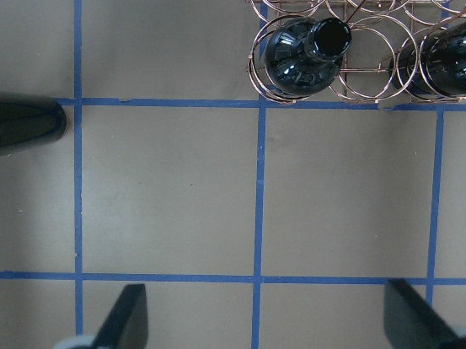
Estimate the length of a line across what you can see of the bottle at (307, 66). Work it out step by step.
Real size ≈ 6.8 cm
Edges: (307, 18), (307, 94)
Apparent size = 94 - 18 = 76 px
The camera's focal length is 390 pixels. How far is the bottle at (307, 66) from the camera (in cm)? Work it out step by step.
Distance from the camera = focal length · real size / apparent size = 390 · 6.8 / 76 = 34.9 cm
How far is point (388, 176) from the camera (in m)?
0.526
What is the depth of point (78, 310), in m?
0.540
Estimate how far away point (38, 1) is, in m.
0.506
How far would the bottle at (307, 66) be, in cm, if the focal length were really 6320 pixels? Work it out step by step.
Distance from the camera = focal length · real size / apparent size = 6320 · 6.8 / 76 = 565.5 cm
